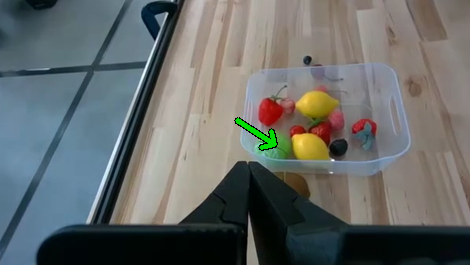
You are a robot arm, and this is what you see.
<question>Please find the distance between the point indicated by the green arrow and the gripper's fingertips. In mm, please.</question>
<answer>The separation between the fingertips and the point indicated by the green arrow measures 274 millimetres.</answer>
